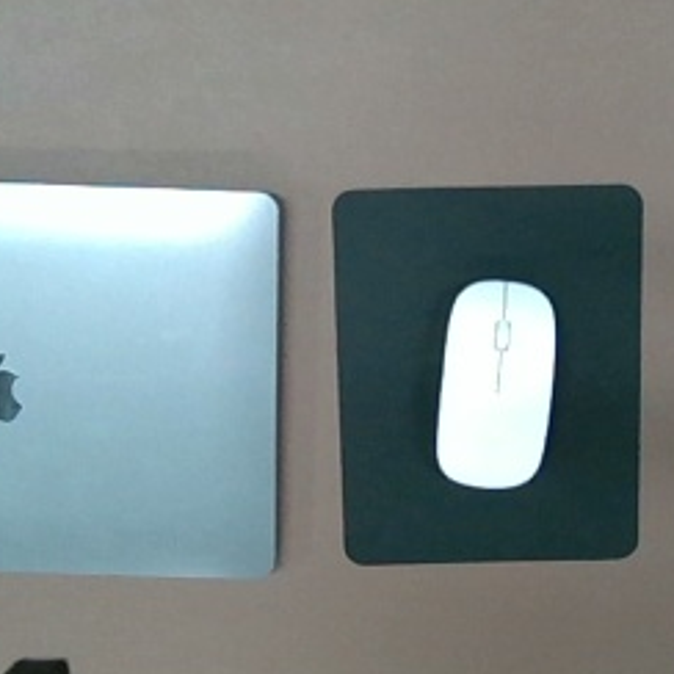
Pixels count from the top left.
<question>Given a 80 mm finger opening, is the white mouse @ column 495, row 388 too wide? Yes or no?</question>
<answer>No.</answer>
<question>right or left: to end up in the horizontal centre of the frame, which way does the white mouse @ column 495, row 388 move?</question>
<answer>Left.</answer>
